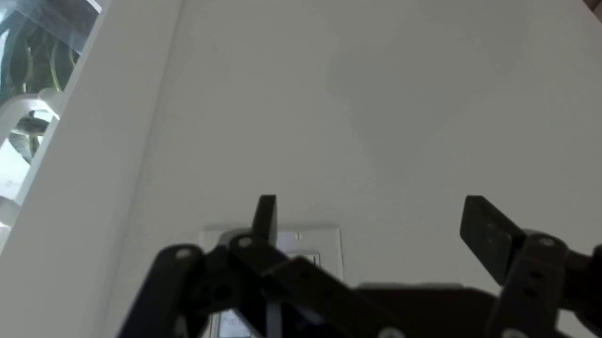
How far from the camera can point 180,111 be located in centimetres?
35.5

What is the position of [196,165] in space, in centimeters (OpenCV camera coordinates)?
(-9.9, -0.5, 32.1)

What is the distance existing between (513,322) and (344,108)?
30.9 cm

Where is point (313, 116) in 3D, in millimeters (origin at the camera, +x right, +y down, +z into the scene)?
(11, -56, 358)

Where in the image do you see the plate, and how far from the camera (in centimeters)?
[329, 242], 28.3 centimeters

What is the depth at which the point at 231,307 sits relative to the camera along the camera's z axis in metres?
0.116

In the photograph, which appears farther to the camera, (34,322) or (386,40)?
(386,40)

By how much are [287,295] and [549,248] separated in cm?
8.7

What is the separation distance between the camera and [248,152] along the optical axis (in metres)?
0.330

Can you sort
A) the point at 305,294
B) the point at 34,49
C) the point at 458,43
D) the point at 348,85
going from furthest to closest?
the point at 34,49
the point at 458,43
the point at 348,85
the point at 305,294

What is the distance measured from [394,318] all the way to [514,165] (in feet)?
1.053

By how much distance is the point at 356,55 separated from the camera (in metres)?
0.408

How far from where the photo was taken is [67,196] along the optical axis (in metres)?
0.291

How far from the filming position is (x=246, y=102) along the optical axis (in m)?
0.364

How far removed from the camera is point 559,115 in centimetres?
37.0

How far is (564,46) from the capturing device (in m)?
0.427

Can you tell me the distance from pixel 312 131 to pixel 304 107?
0.033 metres

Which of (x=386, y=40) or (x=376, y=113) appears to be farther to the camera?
(x=386, y=40)
